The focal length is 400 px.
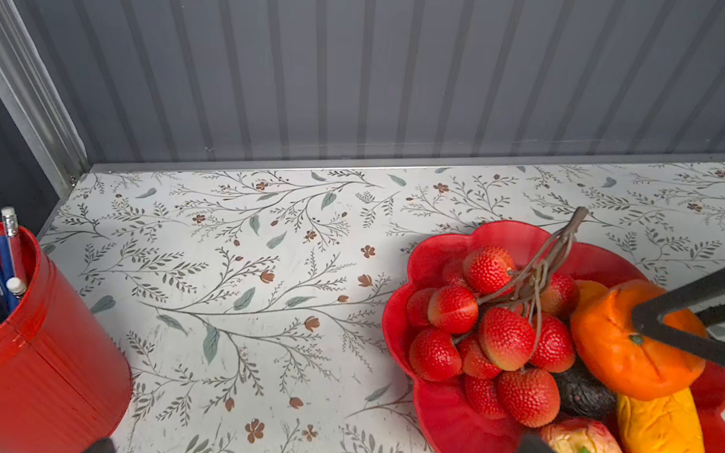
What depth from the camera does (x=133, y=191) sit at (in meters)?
0.497

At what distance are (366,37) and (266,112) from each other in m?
0.162

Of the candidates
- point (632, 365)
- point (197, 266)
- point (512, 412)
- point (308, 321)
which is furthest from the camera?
point (197, 266)

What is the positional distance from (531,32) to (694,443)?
16.39 inches

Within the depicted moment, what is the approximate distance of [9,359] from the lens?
20.4 cm

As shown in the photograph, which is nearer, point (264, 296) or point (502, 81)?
point (264, 296)

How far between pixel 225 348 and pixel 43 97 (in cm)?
41.6

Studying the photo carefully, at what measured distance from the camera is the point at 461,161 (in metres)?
0.581

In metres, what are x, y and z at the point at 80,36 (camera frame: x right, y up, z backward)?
(-0.349, 0.219, -0.452)

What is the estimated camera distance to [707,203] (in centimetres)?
54.4

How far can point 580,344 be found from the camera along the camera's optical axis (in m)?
0.302

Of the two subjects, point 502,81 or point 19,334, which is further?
point 502,81

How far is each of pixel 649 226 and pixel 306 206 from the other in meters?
0.405

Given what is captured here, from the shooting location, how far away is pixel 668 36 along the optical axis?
530mm

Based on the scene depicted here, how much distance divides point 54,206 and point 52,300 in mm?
405

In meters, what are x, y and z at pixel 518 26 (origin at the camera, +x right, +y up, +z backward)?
(0.180, 0.223, -0.502)

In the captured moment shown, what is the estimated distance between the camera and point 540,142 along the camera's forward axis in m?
0.617

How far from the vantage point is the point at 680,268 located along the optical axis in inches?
18.45

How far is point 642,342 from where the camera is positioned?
27.9 centimetres

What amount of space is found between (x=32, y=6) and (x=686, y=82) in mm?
819

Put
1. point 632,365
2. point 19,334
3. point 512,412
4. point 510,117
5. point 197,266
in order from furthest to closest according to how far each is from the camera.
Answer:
point 510,117
point 197,266
point 512,412
point 632,365
point 19,334

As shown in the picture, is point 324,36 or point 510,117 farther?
point 510,117

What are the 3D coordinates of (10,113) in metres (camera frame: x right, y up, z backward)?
(-0.451, 0.136, -0.457)
